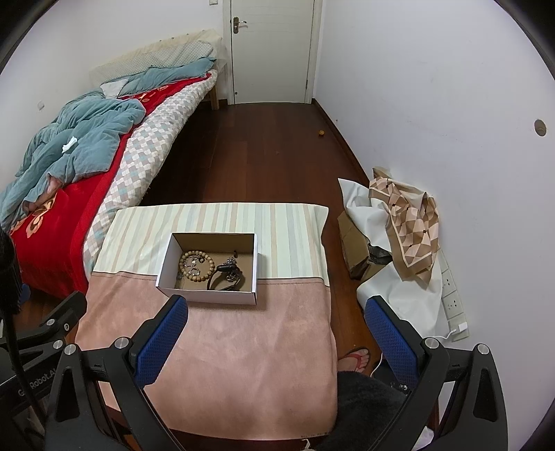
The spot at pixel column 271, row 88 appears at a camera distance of 1825mm.
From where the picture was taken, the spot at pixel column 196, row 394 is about 272mm away.
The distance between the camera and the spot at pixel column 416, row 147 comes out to 679mm.
